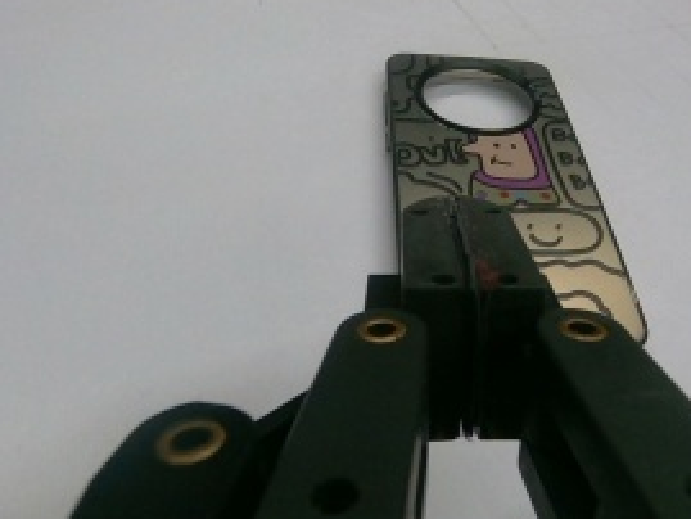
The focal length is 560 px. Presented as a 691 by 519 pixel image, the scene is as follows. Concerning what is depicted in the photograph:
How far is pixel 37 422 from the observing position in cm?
16.1

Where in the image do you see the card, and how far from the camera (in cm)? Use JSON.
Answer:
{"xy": [507, 165], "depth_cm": 21.5}

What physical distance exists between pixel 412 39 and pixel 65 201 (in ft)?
0.611

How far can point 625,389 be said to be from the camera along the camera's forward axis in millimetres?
63

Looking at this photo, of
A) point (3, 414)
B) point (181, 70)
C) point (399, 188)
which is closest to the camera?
point (3, 414)

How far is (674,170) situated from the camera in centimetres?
23.3

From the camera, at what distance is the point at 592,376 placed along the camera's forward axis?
0.216 ft

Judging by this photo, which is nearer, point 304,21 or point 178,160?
point 178,160

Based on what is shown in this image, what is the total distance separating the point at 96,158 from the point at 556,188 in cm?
17.9

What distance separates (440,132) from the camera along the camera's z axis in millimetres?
228

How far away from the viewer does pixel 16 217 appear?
0.212 m

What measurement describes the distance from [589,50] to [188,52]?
0.693ft

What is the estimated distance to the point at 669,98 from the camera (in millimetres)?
270

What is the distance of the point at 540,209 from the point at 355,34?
15.7 cm

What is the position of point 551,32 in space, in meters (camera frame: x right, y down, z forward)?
(0.118, -0.130, 0.310)

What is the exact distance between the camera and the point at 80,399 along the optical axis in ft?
0.543

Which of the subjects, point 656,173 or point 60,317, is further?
point 656,173

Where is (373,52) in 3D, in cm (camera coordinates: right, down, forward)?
(1.6, -10.6, 29.1)
